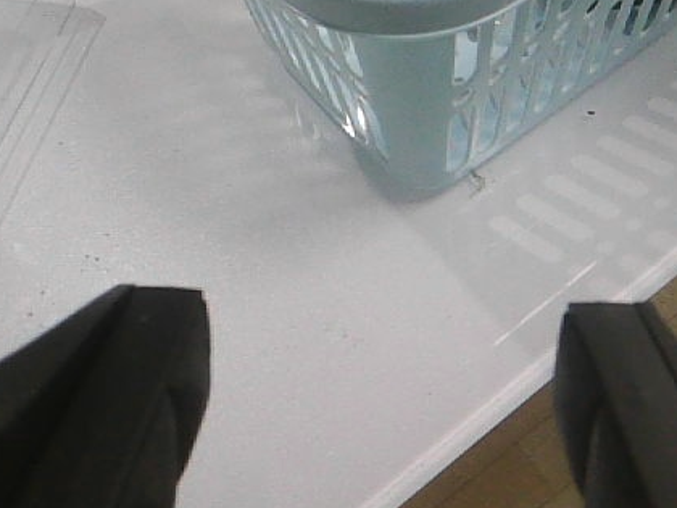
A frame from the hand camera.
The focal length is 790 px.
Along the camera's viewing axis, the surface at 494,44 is 0.321 m out.
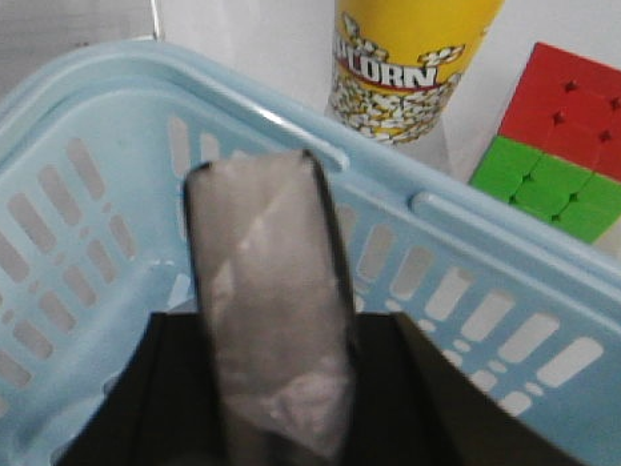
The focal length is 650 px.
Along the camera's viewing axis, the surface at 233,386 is 0.091 m out.
